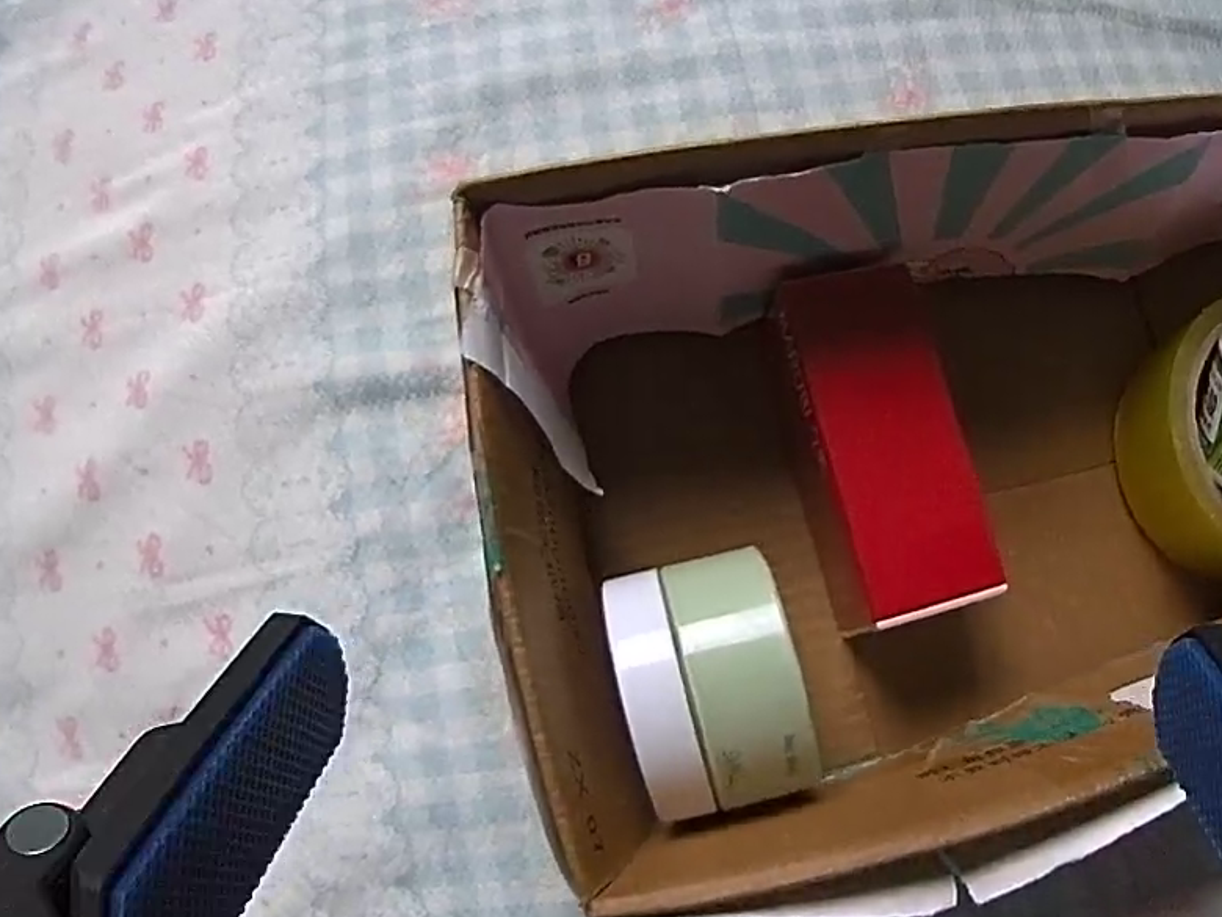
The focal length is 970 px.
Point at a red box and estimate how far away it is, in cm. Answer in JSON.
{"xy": [896, 502], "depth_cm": 26.4}
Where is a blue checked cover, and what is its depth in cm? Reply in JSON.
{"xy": [44, 339], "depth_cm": 30.0}
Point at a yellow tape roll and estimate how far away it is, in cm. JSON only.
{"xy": [1166, 488], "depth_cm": 28.6}
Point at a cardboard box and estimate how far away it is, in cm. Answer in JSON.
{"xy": [984, 728], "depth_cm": 25.9}
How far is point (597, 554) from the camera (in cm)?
28.8
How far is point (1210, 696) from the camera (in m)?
0.094
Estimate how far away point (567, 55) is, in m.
0.350
